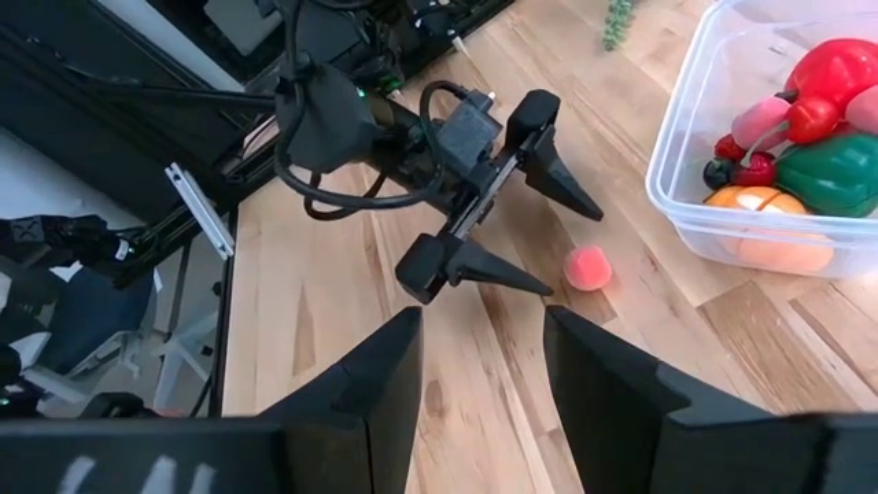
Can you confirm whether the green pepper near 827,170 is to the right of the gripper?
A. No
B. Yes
B
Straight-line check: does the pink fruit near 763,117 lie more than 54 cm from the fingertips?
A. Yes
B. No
B
